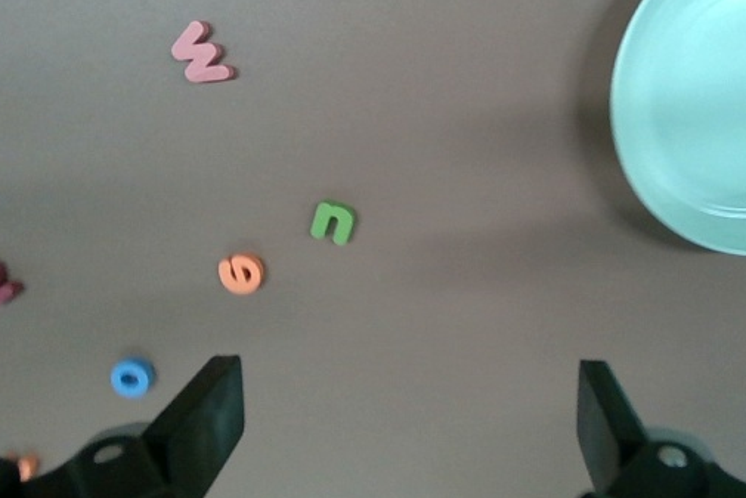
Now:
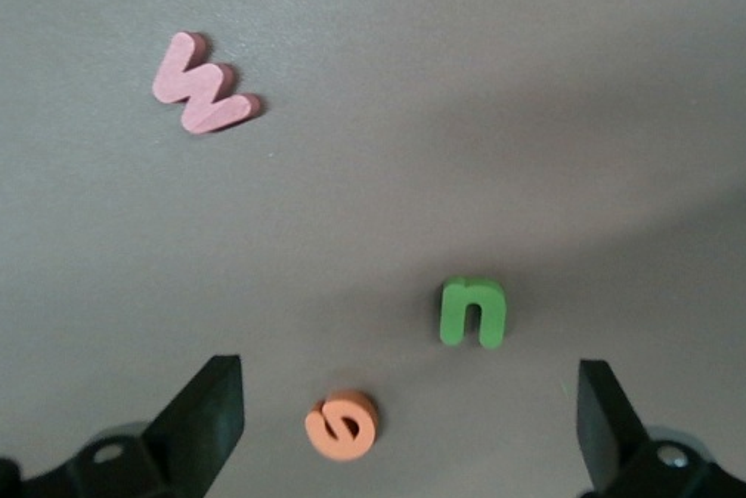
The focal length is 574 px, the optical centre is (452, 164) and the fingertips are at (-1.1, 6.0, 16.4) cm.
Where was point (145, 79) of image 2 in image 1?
[167, 43]
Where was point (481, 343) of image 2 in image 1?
[334, 241]
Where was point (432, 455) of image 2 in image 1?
[292, 301]
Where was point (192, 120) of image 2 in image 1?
[191, 73]
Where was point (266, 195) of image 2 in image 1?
[225, 127]
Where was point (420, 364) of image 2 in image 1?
[296, 245]
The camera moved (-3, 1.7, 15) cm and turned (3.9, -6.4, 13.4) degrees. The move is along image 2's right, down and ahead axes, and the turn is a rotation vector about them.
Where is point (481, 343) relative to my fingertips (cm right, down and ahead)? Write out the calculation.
Match in image 1: (334, 241)
Lens distortion: small
With the camera's turn undone = (334, 241) rotated by (-3.9, 6.4, -13.4) degrees = (423, 297)
Disparity in x = 423 - 481 = -58 px
Pixels from centre = 423 - 452 = -29 px
Depth = (focal length · move right - pixels from centre · move ahead) / disparity = (574 · (-3) - (-29) · 15) / (-58) = (-1722 - (-435)) / (-58) = -1287 / (-58) = 22.2 cm
Right of the camera = (x - centre x) · depth / focal length = (481 - 452) · 22.2 / 574 = 1.1 cm
Down from the camera = (y - centre y) · depth / focal length = (343 - 164) · 22.2 / 574 = 6.9 cm
Offset = (right, down, depth) - fingertips = (1.1, 6.9, 22.2) - (-1.1, 6.0, 16.4) = (2.2, 0.9, 5.8) cm
Between the fingers? no
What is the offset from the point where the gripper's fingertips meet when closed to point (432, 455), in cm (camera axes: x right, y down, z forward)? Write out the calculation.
Match in image 1: (292, 301)
Lens distortion: small
With the camera's turn undone = (292, 301) rotated by (-3.9, 6.4, -13.4) degrees = (396, 366)
Disparity in y = 366 - 455 = -89 px
Pixels from centre = 366 - 164 = 202 px
Depth = (focal length · move down - pixels from centre · move ahead) / disparity = (574 · 1.7 - 202 · 15) / (-89) = (975.8 - 3030) / (-89) = -2054.2 / (-89) = 23.1 cm
Right of the camera = (x - centre x) · depth / focal length = (432 - 452) · 23.1 / 574 = -0.8 cm
Down from the camera = (y - centre y) · depth / focal length = (455 - 164) · 23.1 / 574 = 11.7 cm
Offset = (right, down, depth) - fingertips = (-0.8, 11.7, 23.1) - (-1.1, 6.0, 16.4) = (0.3, 5.7, 6.7) cm
Between the fingers? no
